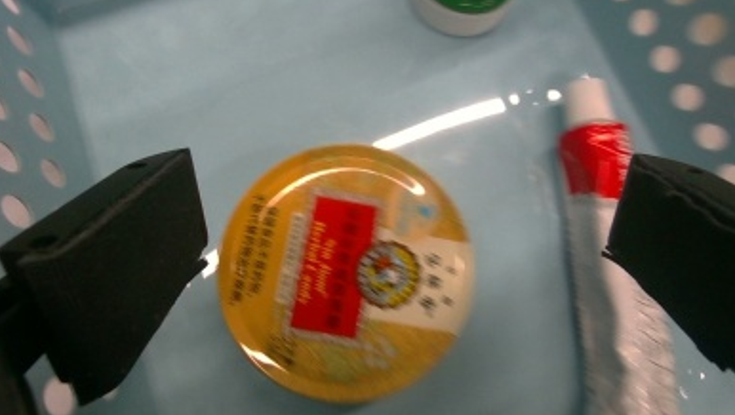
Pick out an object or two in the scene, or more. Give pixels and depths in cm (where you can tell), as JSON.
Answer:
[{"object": "round yellow tin", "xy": [345, 271], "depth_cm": 10.9}, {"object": "white tube", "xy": [608, 267]}]

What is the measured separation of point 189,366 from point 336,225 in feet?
0.204

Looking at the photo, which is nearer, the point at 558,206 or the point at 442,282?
the point at 442,282

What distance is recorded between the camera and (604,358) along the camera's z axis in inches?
4.71

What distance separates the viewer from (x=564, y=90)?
0.152 m

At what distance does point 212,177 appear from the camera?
0.136m

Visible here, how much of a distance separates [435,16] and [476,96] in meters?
0.033

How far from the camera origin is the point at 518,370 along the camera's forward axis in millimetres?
130

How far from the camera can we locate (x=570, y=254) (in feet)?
0.455

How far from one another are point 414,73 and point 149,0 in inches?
3.91

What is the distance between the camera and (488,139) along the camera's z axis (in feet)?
0.481

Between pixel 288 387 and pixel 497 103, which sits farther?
pixel 497 103

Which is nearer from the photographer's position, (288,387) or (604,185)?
(288,387)

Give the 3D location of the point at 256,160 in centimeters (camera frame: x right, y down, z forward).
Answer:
(-3.7, -1.6, 13.9)

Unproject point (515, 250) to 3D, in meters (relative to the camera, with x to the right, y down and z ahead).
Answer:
(0.050, 0.014, 0.138)

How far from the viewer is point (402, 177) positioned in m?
0.114

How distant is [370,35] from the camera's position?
0.152 metres

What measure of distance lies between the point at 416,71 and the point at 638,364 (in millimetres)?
117
